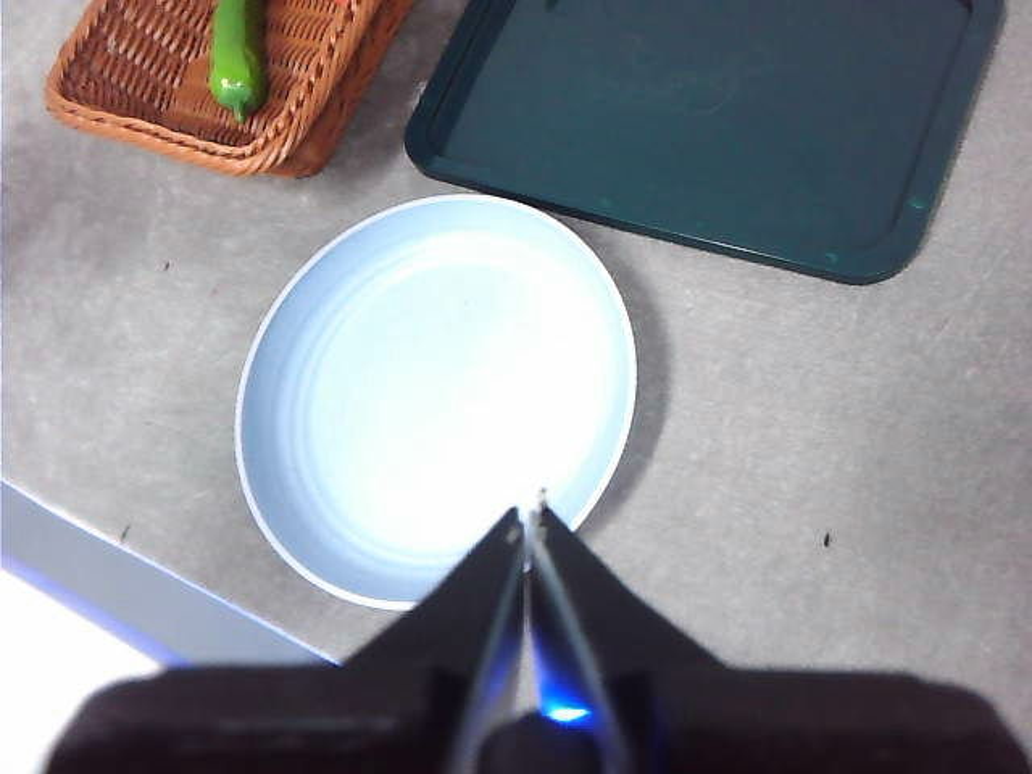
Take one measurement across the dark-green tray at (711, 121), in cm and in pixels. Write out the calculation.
True span ≈ 26.9 cm
Edges: (405, 142), (960, 142)
Apparent span = 960 - 405 = 555 px
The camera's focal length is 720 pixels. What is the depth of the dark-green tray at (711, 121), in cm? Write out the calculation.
Depth = focal length · true span / apparent span = 720 · 26.9 / 555 = 34.9 cm
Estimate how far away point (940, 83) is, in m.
0.326
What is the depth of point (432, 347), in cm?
36.6
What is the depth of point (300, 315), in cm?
38.4
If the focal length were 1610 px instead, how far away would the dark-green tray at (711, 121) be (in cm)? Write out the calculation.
Depth = focal length · true span / apparent span = 1610 · 26.9 / 555 = 78.0 cm
